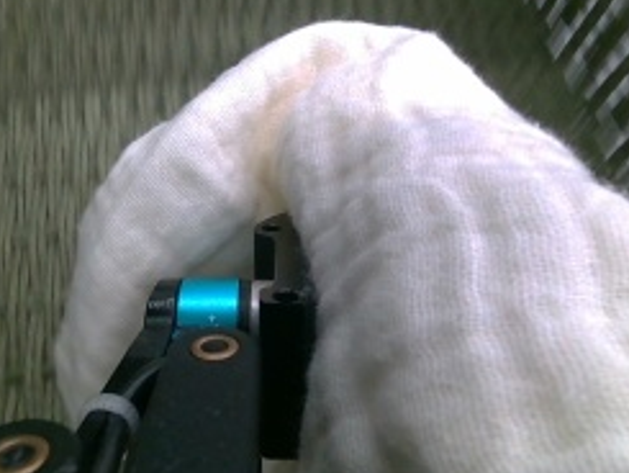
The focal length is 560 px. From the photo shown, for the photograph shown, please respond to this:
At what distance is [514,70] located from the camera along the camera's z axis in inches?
9.77

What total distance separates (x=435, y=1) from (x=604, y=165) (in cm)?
10.5

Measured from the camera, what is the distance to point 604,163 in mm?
235

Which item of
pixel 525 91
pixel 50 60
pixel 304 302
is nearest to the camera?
pixel 304 302

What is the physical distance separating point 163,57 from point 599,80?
0.18 metres

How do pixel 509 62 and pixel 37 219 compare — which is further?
pixel 509 62

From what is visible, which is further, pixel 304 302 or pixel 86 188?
pixel 86 188

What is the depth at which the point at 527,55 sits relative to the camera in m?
0.25

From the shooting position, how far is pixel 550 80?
0.25 metres

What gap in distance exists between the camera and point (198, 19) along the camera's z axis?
23.8 cm

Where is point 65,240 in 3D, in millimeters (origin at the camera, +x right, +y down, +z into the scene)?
(-86, 1, 187)

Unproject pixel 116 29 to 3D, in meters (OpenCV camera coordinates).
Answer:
(-0.084, -0.088, 0.231)

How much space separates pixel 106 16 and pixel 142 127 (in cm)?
6.2

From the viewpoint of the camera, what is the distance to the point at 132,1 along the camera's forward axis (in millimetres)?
239

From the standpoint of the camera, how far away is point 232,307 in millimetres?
90

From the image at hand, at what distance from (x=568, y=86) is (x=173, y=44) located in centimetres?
17.1

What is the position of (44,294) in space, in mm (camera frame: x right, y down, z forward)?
(-89, 19, 178)

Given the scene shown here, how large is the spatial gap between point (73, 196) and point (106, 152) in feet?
0.07

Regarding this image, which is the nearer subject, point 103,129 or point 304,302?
point 304,302

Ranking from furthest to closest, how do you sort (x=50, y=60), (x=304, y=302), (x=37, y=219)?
1. (x=50, y=60)
2. (x=37, y=219)
3. (x=304, y=302)

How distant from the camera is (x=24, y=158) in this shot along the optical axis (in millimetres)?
198

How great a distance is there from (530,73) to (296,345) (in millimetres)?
208

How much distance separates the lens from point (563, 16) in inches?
10.01
